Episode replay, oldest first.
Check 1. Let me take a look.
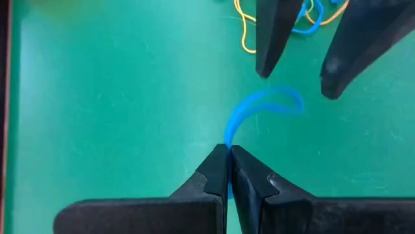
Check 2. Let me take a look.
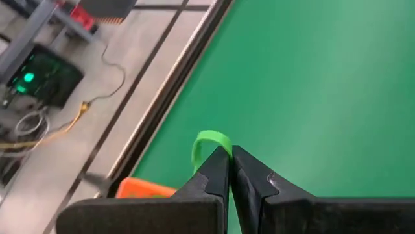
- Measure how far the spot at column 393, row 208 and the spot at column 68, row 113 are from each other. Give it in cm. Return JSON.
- {"result_cm": 257.9}
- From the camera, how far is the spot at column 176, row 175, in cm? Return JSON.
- {"result_cm": 31.0}
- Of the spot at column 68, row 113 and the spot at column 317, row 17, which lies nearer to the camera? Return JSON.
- {"result": "spot at column 317, row 17"}
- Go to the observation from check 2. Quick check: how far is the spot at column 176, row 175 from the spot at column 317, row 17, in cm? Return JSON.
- {"result_cm": 31.6}
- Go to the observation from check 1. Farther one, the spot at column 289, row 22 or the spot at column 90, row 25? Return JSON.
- {"result": "spot at column 90, row 25"}
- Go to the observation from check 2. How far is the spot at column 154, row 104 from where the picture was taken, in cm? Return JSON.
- {"result_cm": 37.5}
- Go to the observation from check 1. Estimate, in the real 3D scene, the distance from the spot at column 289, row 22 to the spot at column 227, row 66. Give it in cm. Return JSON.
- {"result_cm": 15.9}
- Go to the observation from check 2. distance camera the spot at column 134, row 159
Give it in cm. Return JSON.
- {"result_cm": 35.0}
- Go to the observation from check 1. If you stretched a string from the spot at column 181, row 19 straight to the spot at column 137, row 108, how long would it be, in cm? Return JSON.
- {"result_cm": 12.9}
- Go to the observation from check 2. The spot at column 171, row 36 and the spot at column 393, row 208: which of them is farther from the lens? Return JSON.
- {"result": "spot at column 171, row 36"}
